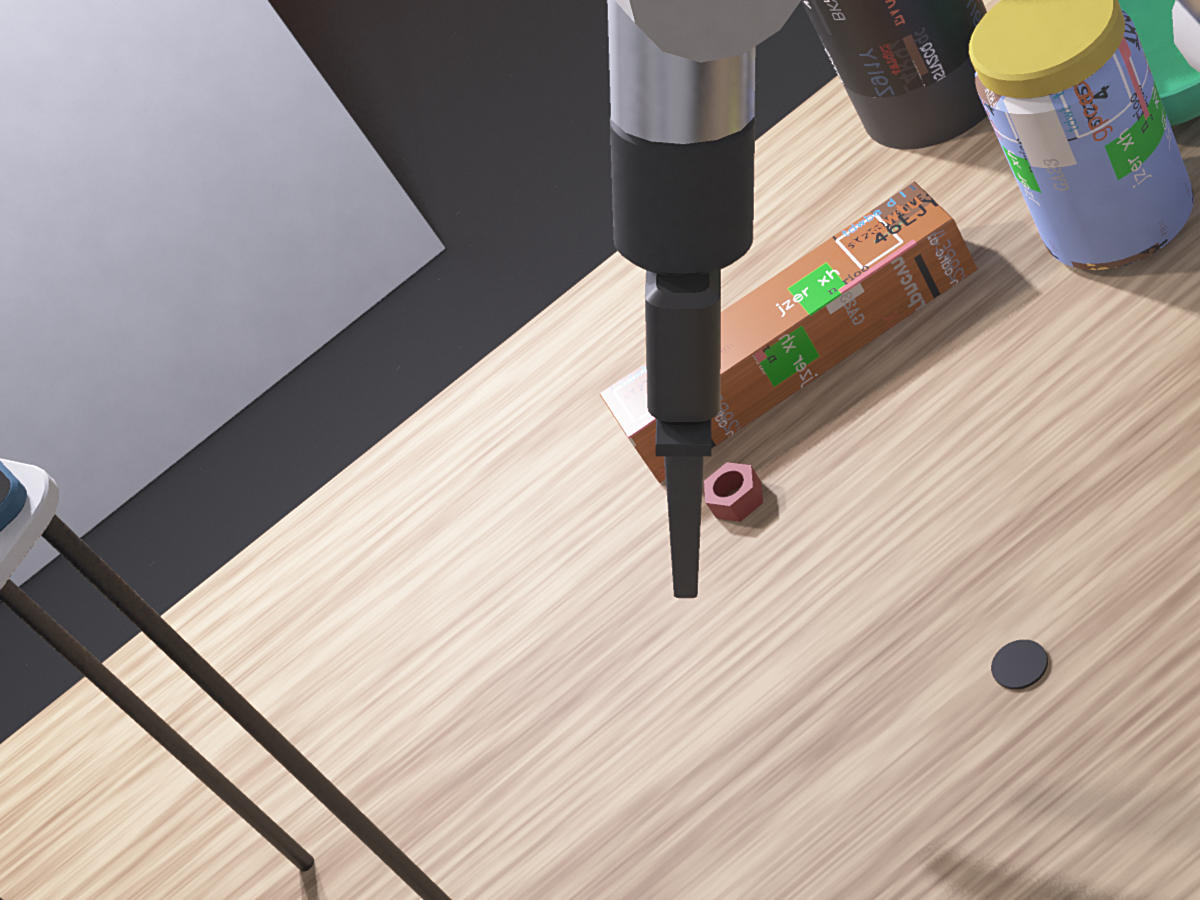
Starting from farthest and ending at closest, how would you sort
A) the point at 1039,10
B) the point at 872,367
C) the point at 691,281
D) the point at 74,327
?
the point at 74,327, the point at 872,367, the point at 1039,10, the point at 691,281

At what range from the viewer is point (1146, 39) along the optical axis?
1085 mm

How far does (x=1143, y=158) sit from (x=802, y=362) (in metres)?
0.197

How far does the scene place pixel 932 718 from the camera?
0.877 meters

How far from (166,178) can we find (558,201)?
1.470ft

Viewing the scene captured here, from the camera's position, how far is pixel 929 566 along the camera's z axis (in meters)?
0.932

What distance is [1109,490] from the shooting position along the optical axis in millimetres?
913

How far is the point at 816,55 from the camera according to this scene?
7.485ft

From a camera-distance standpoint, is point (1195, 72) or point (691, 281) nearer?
point (691, 281)

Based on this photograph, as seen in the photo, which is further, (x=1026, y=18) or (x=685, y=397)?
(x=1026, y=18)

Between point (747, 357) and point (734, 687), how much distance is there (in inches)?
7.02

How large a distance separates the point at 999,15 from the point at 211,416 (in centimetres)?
152.8

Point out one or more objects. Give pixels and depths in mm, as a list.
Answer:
- coin (1019, 664): 872 mm
- nut (729, 483): 1018 mm

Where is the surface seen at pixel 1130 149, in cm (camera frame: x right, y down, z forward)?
(24.8, -14.0, 94.4)

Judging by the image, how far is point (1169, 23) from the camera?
3.545ft

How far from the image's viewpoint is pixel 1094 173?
94.8 centimetres

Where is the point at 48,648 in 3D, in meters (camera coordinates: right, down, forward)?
(-0.609, 0.219, 2.228)

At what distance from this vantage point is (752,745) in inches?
35.93
